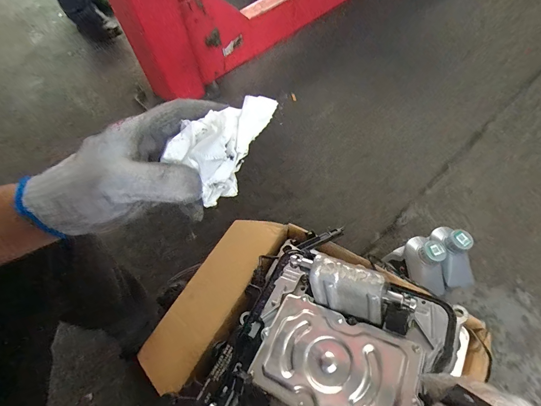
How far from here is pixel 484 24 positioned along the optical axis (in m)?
1.27

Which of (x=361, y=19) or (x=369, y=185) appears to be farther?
(x=361, y=19)

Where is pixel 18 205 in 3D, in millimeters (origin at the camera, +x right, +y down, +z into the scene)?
(-181, 2, 208)

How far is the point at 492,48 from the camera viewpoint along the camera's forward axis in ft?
3.94

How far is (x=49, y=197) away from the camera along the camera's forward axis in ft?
0.66

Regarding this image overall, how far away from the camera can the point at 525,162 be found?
906mm

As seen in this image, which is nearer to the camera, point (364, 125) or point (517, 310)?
point (517, 310)

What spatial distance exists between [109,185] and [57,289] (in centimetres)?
33.5

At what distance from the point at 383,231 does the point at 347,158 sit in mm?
269

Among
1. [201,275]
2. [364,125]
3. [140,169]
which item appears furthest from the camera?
[364,125]

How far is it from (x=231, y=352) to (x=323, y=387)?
9.8 centimetres

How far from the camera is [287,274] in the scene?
0.34 metres

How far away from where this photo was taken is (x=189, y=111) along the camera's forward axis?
0.724ft

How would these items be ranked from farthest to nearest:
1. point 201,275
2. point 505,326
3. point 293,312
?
point 505,326
point 201,275
point 293,312

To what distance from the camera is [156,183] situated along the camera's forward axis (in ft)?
0.63

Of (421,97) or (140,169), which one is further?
(421,97)

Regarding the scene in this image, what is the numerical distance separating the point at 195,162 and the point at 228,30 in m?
1.07

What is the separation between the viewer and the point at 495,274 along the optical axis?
727 millimetres

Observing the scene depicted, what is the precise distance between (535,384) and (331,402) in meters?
0.68

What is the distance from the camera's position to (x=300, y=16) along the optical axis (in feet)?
4.20

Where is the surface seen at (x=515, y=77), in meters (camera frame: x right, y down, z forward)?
(0.931, -0.477, 1.105)

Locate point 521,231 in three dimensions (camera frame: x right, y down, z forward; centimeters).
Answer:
(67.0, 7.6, 77.6)

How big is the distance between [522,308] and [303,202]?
0.59m
